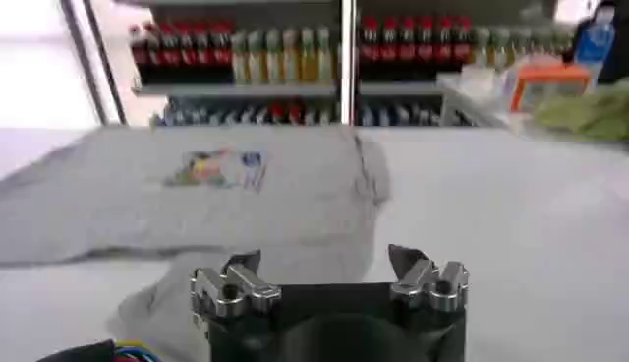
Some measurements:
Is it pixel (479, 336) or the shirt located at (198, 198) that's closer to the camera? pixel (479, 336)
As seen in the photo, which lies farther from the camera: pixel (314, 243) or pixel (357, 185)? pixel (357, 185)
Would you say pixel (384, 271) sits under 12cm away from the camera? Nope.
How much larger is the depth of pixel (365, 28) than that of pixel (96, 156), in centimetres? 75.9
